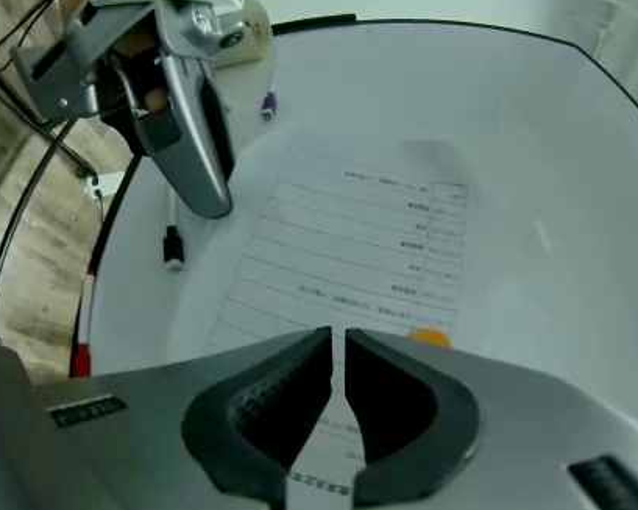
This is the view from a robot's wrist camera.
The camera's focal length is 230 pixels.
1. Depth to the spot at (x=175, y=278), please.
Its depth is about 7 inches.
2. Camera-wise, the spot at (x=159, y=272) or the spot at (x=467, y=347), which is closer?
The spot at (x=467, y=347) is in front.
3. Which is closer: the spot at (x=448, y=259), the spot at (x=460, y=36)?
That's the spot at (x=448, y=259).
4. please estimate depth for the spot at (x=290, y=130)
9 inches from the camera.
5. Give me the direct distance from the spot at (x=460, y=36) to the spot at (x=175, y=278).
Close to 22 inches.
